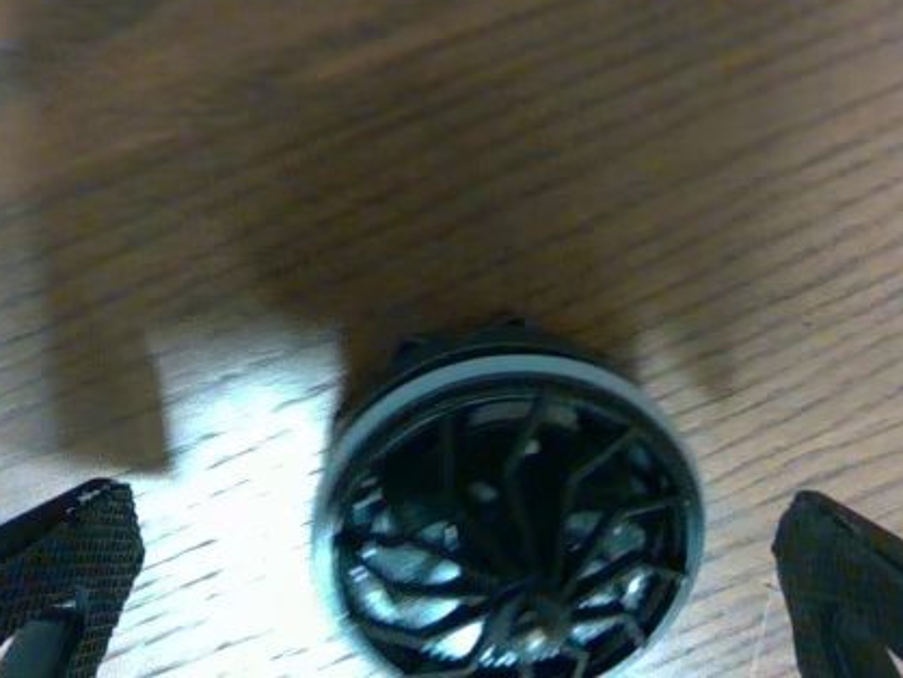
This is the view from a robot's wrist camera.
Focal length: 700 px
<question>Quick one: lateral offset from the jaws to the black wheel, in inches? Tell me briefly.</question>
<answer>Roughly 0.3 inches to the right for the black wheel.</answer>
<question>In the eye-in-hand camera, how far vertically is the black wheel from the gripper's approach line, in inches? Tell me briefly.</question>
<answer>Around 0.4 inches up, I think.</answer>
